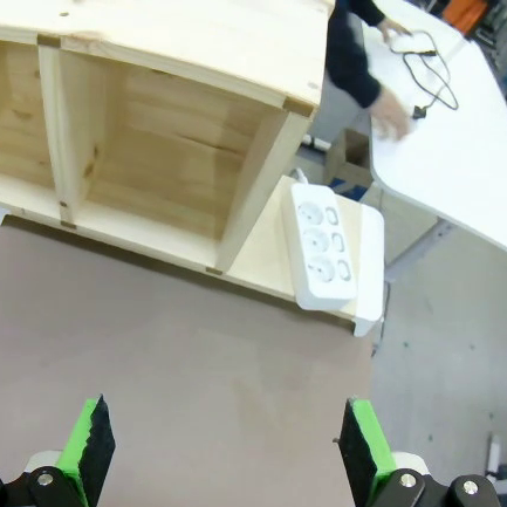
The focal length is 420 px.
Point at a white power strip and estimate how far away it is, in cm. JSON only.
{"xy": [323, 280], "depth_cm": 51.4}
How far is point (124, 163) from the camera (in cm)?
54.7
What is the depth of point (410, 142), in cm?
84.9
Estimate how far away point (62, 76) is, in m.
0.302
